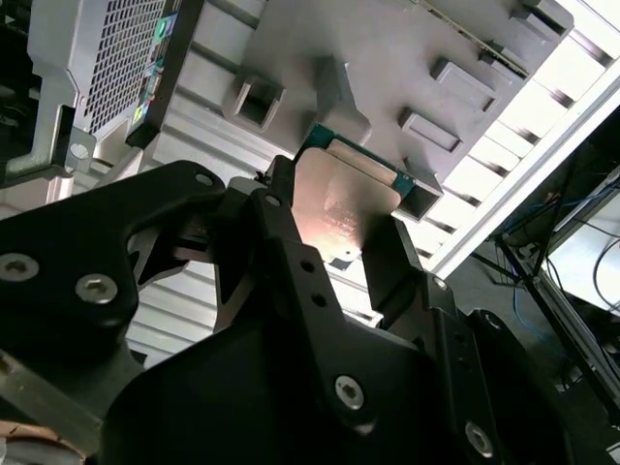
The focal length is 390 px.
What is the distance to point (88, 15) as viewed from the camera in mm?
157

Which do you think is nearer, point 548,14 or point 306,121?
point 548,14

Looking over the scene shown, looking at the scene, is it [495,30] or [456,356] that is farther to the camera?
[495,30]

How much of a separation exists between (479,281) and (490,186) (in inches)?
51.80

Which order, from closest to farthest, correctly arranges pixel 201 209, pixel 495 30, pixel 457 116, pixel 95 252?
pixel 95 252
pixel 201 209
pixel 495 30
pixel 457 116

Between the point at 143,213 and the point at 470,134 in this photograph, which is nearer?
the point at 143,213

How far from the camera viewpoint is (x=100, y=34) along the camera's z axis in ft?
0.574

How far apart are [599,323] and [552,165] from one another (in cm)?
170.7

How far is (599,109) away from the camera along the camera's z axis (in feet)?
1.122

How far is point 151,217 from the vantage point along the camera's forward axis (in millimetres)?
86

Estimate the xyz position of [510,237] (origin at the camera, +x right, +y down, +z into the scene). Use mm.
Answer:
(747, 27, 1416)

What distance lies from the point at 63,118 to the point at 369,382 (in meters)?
0.204

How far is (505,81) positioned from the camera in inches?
12.60

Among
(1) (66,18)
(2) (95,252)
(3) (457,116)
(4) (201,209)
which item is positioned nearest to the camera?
(2) (95,252)

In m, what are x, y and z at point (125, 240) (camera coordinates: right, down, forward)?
(-0.036, 0.002, 0.076)

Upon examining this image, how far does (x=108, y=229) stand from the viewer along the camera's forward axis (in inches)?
3.01

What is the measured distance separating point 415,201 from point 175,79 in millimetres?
238

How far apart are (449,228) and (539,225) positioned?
1.149 meters

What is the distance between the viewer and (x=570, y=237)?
1.285 m

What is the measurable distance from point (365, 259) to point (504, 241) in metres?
1.306

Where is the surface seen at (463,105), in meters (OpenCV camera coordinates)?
(0.134, -0.109, 0.330)

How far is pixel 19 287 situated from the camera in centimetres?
5.8

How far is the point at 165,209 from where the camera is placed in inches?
3.54
